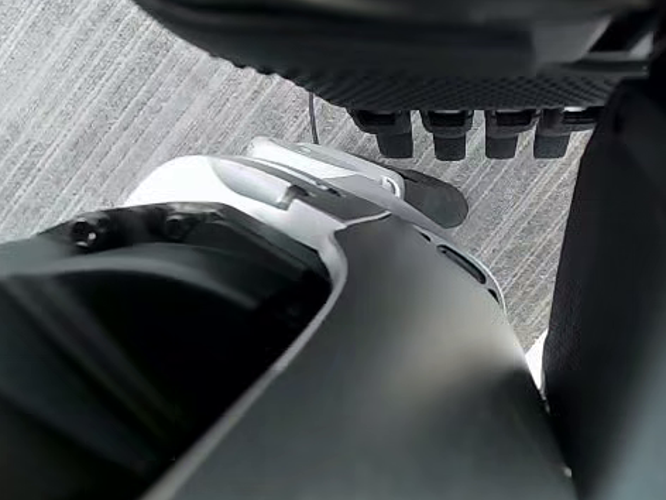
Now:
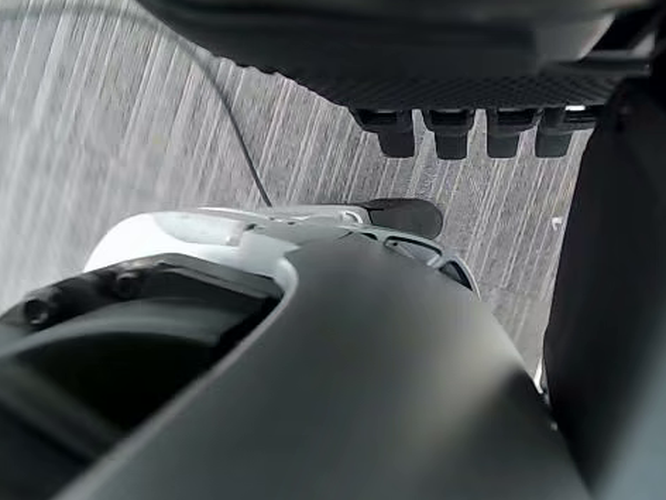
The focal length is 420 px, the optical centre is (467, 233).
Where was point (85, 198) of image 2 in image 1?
[145, 65]
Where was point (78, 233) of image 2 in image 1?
[125, 95]
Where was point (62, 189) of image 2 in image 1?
[127, 49]
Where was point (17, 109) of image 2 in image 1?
out of view
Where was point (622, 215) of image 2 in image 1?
on the gripper
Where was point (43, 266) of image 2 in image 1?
[79, 112]
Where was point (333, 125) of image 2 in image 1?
hidden
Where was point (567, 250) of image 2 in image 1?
on the gripper
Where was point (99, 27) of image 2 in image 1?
out of view
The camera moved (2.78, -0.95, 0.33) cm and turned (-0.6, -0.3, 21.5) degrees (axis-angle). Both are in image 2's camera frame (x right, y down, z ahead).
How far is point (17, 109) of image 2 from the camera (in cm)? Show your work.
Match in image 1: out of view, so can't triangulate
Estimated depth ~ 51.6 cm
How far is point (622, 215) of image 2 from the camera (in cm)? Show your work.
Match in image 1: it moves with the camera, so can't triangulate
Estimated depth ~ 6.1 cm
